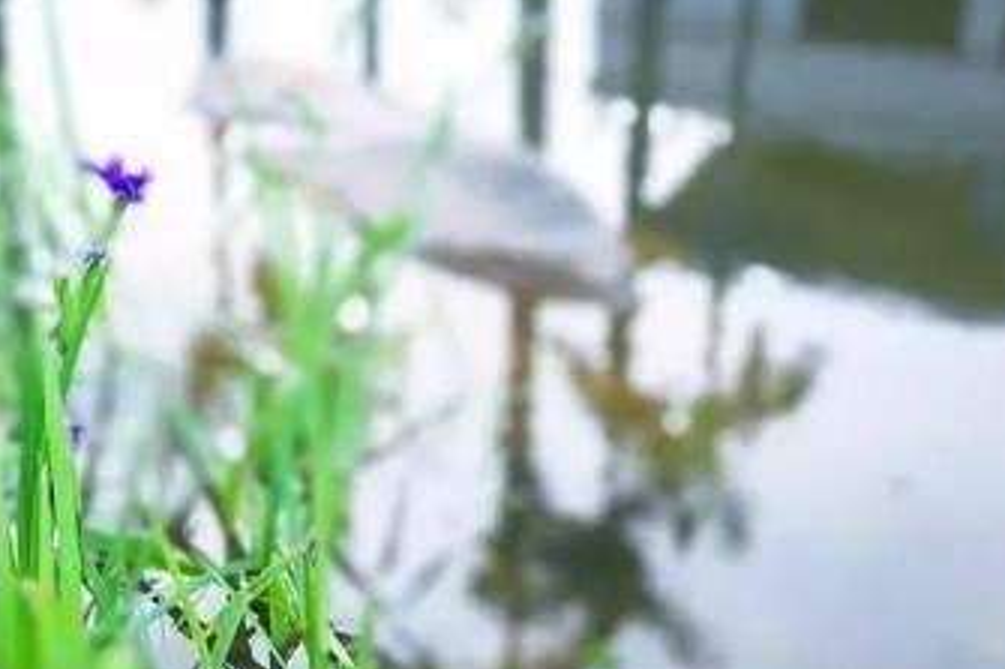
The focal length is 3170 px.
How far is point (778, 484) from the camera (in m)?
4.18
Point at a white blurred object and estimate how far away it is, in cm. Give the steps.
Pixel: (424, 181)
Edge pixels: (202, 76), (634, 289)
Span in pixels = √((634 − 202)² + (289 − 76)²) = 482 px
Physical span ≈ 75.0 cm
Distance from the camera = focal length × physical span / span in pixels = 3170 × 75.0 / 482 = 493.3 cm
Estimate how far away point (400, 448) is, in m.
4.29
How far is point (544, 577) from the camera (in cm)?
395.3
